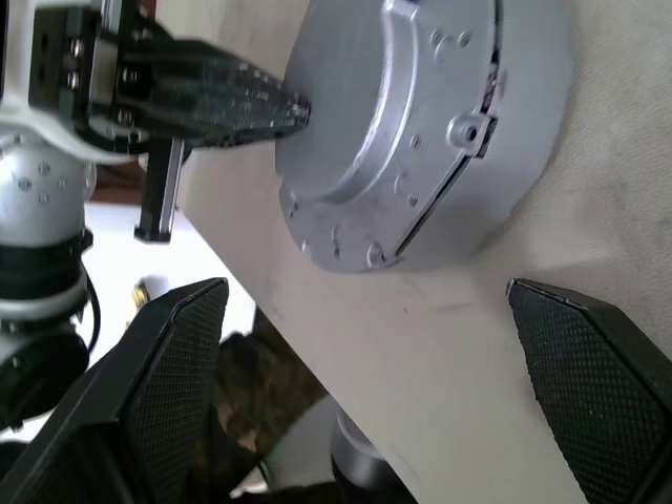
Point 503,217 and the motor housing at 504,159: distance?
17 mm.
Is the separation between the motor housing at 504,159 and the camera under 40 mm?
No.
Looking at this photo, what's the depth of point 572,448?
75 mm.
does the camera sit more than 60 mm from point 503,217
Yes.
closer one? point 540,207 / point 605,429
Point 605,429.
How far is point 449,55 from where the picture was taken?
89 mm.
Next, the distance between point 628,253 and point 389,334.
80 mm.
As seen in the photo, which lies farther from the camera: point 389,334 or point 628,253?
Point 389,334.
